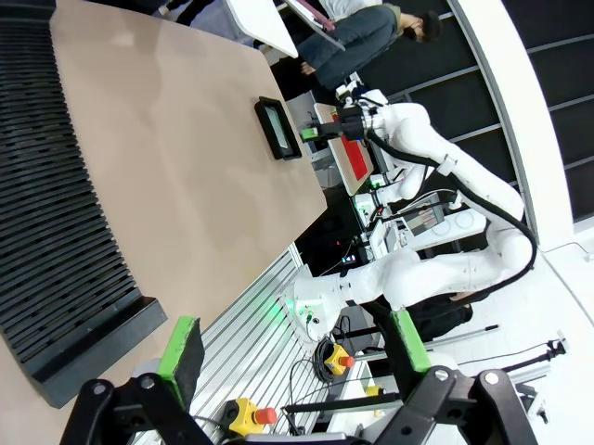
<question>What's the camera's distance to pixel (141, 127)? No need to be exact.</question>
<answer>I'd estimate 0.48 m.</answer>
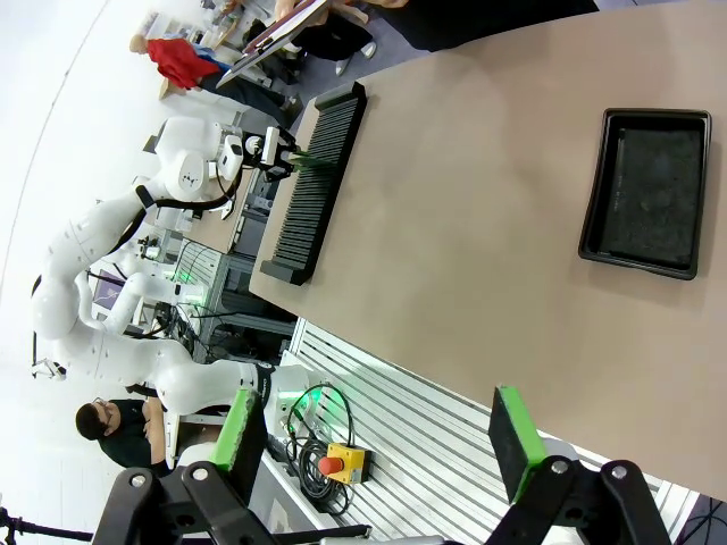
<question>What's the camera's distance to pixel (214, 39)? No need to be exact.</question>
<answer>I'd estimate 3.85 m.</answer>
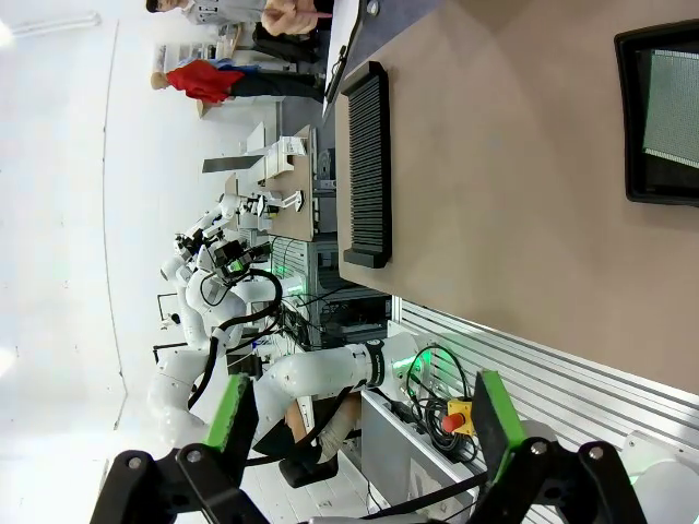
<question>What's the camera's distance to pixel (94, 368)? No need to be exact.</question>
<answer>I'd estimate 4.37 m.</answer>
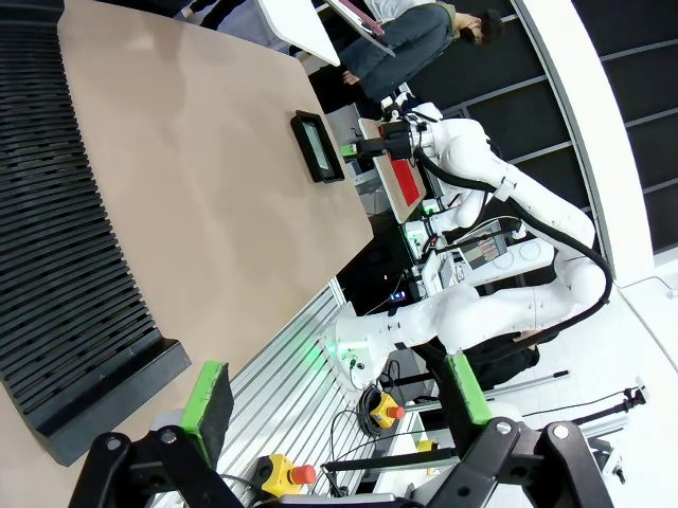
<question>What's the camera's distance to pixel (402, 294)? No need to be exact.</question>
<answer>I'd estimate 2.37 m.</answer>
